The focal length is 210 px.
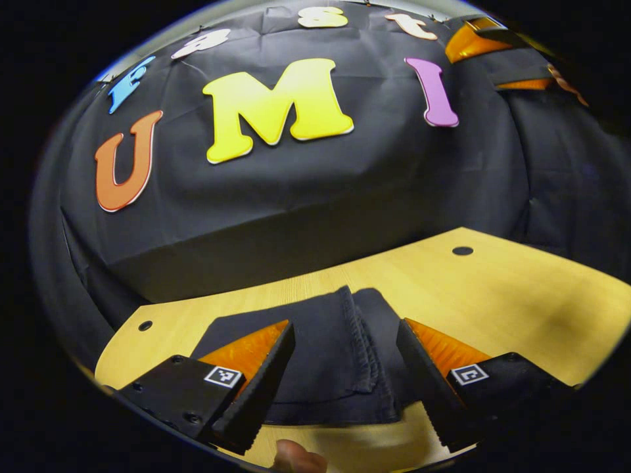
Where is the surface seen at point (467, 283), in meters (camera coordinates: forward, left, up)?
(0.290, -0.263, -0.095)

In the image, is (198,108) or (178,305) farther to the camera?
(178,305)

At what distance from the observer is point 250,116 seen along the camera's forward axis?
396 millimetres

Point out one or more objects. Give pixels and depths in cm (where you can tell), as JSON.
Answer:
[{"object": "dark jeans", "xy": [331, 355]}, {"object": "wooden table", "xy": [507, 303], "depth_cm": 20.1}]

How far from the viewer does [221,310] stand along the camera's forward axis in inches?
17.30

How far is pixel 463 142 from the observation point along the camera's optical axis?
0.440m

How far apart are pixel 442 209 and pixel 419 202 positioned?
3.10 inches

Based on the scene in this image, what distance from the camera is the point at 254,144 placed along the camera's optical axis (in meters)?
0.418

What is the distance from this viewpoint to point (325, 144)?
43.5 centimetres

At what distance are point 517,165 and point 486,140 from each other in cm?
13.4

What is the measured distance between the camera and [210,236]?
455 mm

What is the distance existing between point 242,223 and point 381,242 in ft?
1.162

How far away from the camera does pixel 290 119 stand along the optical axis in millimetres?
411

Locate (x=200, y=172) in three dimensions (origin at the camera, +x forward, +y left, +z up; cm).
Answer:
(41.8, 27.4, 16.5)

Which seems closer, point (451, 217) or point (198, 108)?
point (198, 108)

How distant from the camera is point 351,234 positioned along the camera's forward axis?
51.7cm

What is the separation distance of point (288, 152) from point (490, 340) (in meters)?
0.525
